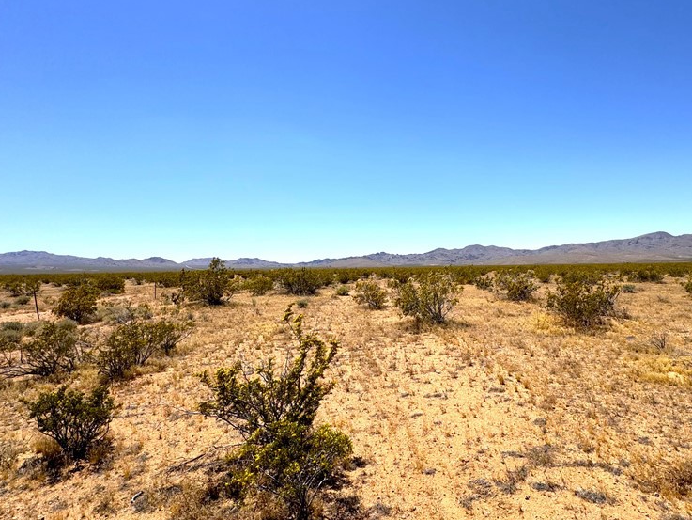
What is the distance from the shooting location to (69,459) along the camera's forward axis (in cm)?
770

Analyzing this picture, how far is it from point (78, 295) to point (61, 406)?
15689mm

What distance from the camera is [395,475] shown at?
632 centimetres

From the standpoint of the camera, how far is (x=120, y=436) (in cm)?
848

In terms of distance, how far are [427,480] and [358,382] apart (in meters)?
4.65

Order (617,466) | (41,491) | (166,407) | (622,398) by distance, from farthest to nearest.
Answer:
(166,407) > (622,398) > (41,491) > (617,466)

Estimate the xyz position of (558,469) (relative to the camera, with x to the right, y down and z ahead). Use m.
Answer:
(3.54, 3.48, 5.90)

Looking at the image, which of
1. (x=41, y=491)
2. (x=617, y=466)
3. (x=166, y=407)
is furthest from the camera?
(x=166, y=407)

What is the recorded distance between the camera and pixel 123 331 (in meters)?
12.6

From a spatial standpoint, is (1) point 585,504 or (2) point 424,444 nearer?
(1) point 585,504

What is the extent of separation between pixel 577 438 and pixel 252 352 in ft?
33.5

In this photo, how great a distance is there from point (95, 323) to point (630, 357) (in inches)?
918

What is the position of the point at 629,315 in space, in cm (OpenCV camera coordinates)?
(1392, 278, 1679)

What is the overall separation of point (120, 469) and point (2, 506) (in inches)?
56.3

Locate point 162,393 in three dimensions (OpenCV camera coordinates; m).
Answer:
(-4.52, 3.44, 10.57)

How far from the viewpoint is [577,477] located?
5654 mm

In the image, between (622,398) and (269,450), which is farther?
(622,398)

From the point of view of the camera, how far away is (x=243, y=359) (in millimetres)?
12823

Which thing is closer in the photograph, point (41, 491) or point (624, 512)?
point (624, 512)

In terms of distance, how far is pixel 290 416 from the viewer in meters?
6.62

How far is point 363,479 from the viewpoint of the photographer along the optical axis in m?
6.35

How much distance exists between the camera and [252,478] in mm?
5037

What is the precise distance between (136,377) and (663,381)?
1437cm
